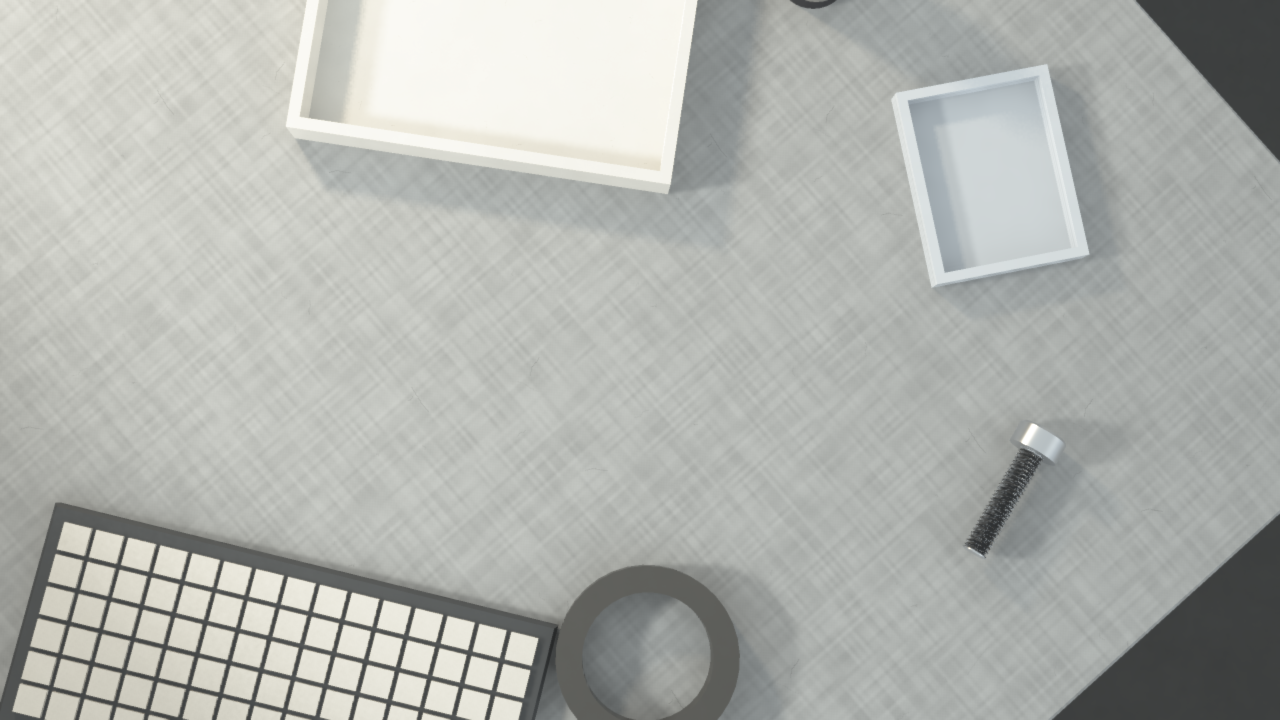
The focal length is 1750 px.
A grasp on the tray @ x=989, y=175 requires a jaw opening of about 97 mm.
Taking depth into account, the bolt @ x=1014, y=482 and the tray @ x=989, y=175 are 187 mm apart.
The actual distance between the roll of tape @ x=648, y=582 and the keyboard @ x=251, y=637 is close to 231 mm.
